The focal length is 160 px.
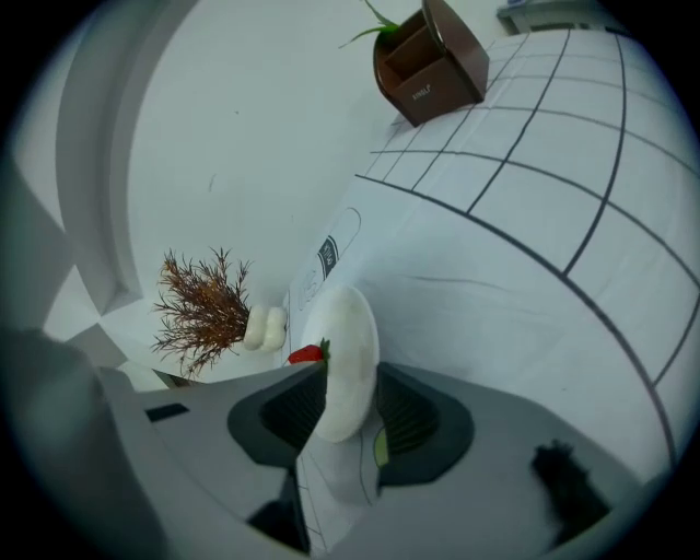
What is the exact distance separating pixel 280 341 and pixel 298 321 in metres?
0.067

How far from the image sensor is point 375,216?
0.588 ft

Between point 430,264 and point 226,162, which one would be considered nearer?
point 430,264

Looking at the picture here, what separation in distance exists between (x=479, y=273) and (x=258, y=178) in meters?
0.426

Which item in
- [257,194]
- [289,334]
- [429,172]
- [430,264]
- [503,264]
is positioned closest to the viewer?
[503,264]

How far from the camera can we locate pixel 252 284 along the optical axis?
1.597 feet

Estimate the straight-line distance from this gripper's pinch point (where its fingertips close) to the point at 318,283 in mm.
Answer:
155

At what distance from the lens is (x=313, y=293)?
256 mm

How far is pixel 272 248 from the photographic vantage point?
0.431m

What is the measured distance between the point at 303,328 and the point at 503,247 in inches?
10.01

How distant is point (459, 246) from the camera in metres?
0.091

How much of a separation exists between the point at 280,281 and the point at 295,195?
272mm

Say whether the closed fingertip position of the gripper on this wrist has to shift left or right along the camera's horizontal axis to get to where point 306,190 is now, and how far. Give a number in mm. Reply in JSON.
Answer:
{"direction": "left", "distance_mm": 99}

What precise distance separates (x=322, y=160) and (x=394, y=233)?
0.297m

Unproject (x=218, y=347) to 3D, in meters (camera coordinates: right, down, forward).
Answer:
(-0.260, 0.133, 0.256)

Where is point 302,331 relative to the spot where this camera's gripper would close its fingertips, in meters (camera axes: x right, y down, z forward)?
(-0.071, 0.030, 0.139)

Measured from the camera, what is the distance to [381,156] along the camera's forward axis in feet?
0.708

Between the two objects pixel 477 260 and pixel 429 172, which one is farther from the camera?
pixel 429 172

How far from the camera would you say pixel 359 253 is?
18.4cm

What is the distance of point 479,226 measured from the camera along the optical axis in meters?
0.083

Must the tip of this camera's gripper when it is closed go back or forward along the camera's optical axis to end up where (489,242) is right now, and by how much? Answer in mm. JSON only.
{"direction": "back", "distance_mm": 31}

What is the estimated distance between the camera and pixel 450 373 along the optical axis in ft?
0.241

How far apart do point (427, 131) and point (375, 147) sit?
0.418 ft

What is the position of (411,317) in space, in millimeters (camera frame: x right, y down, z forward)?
(40, 26, 105)

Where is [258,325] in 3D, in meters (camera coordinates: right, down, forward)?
(-0.172, 0.086, 0.275)

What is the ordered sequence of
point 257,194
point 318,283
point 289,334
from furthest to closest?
point 257,194 → point 289,334 → point 318,283

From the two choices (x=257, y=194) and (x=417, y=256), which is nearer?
(x=417, y=256)
